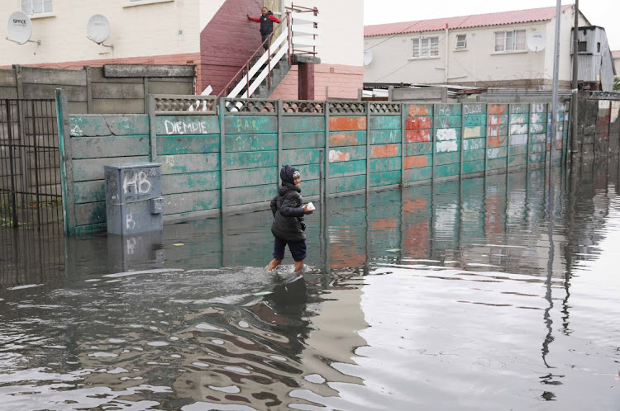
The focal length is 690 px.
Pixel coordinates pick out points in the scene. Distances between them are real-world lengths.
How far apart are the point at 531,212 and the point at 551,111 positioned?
13.3 m

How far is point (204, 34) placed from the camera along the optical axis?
18422mm

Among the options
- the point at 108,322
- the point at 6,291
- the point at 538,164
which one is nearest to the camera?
the point at 108,322

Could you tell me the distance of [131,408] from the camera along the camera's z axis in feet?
14.6

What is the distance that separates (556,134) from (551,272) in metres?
19.7

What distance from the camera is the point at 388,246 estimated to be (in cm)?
1045

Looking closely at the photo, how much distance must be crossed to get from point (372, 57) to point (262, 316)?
39754 millimetres

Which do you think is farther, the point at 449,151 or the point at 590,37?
the point at 590,37

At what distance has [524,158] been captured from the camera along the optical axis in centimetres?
2442

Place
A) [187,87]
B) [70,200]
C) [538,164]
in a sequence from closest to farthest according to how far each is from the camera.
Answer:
[70,200], [187,87], [538,164]

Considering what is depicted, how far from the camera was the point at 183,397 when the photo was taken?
15.3 feet

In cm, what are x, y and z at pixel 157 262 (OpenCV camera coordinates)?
(-203, 75, 916)

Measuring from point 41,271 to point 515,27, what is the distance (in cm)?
3608

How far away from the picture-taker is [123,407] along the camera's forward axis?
4.47 m

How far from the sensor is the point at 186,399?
463 centimetres

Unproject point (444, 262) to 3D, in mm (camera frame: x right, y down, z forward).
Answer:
(1806, 773, 9242)

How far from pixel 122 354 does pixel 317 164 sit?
10.4 metres

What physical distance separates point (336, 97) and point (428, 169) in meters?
5.65

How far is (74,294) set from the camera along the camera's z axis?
7402 millimetres

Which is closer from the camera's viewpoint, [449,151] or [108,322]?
[108,322]

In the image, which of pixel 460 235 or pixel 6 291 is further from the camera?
pixel 460 235

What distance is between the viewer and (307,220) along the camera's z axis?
43.0ft

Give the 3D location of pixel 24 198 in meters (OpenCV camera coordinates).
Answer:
(-5.73, -0.14, 13.80)
